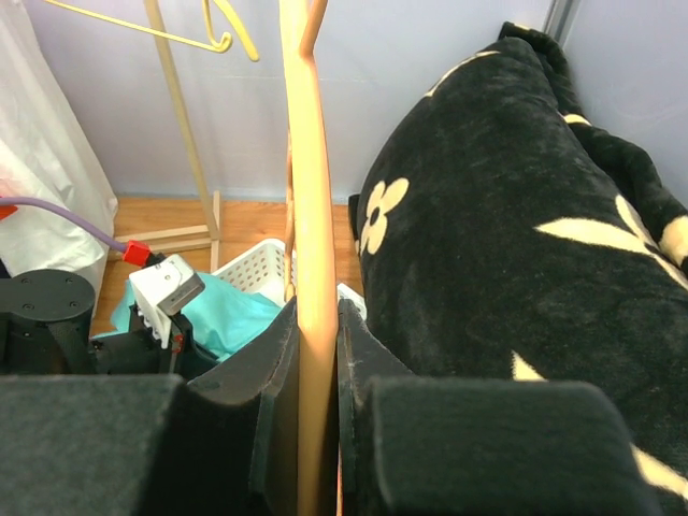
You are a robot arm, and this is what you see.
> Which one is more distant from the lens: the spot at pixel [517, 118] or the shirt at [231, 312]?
The shirt at [231, 312] is further away.
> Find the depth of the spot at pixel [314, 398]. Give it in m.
Roughly 0.104 metres from the viewpoint.
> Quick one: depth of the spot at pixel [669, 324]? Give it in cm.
About 24.6 centimetres from the camera.
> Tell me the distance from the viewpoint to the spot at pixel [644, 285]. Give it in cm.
About 26.8 centimetres.
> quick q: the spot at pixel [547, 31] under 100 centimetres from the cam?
yes
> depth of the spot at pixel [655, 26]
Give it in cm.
The depth is 43.3 centimetres.
